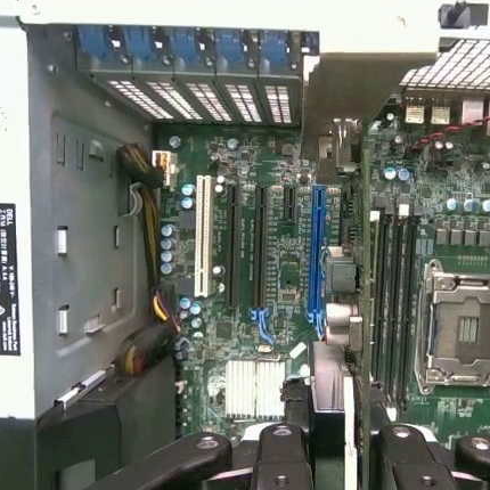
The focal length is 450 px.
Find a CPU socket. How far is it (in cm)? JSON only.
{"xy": [468, 313], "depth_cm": 33.2}
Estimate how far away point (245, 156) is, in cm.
32.3
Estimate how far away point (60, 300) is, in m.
0.21
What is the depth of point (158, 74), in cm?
21.7
